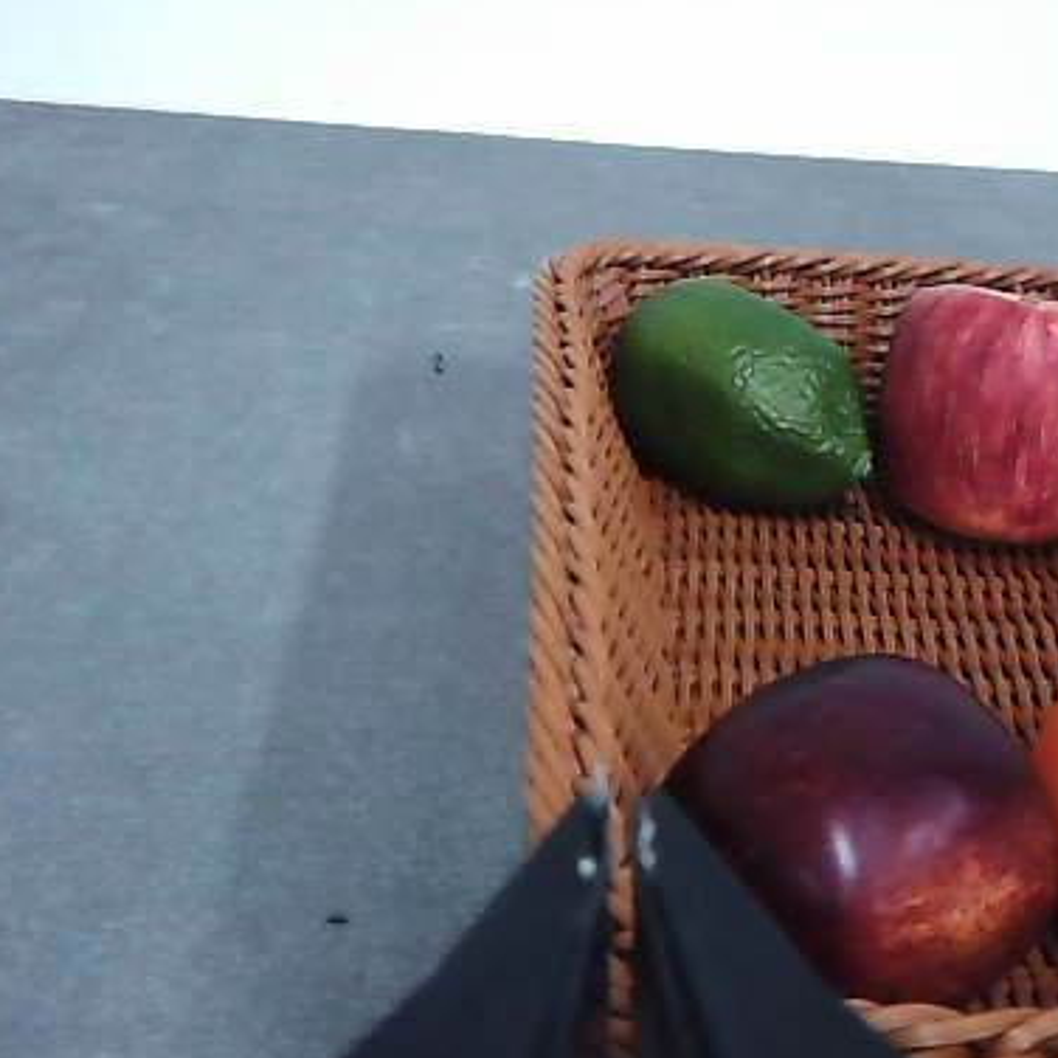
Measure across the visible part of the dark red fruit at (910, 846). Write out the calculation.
Real size ~ 5.8 cm
Edges: (773, 683), (1011, 965)
Apparent size = sqrt((1011 - 773)**2 + (965 - 683)**2) = 369 px
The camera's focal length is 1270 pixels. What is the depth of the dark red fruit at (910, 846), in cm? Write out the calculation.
Depth = focal length * real size / apparent size = 1270 * 5.8 / 369 = 20.0 cm
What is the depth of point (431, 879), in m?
0.266
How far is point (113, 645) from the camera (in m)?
0.319
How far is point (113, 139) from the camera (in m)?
0.647
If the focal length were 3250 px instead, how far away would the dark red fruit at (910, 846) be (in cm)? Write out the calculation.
Depth = focal length * real size / apparent size = 3250 * 5.8 / 369 = 51.1 cm
